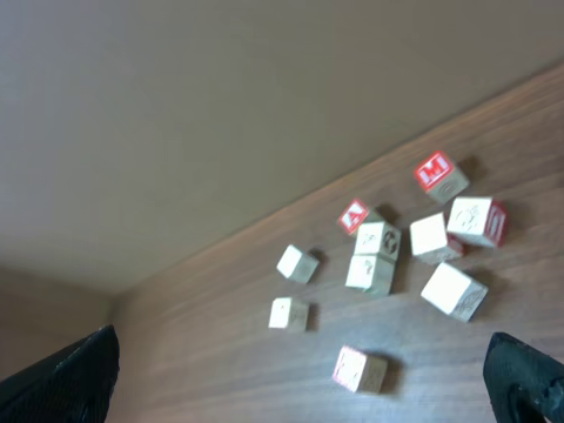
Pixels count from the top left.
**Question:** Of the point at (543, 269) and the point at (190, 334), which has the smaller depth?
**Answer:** The point at (543, 269).

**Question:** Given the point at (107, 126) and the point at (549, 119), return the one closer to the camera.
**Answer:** The point at (549, 119).

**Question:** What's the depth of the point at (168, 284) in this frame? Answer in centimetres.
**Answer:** 75.2cm.

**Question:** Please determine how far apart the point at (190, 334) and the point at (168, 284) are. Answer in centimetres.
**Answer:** 16.9cm.

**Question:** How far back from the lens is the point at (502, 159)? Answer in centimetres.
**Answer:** 31.7cm.

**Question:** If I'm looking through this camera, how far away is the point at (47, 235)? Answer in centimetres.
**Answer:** 69.6cm.

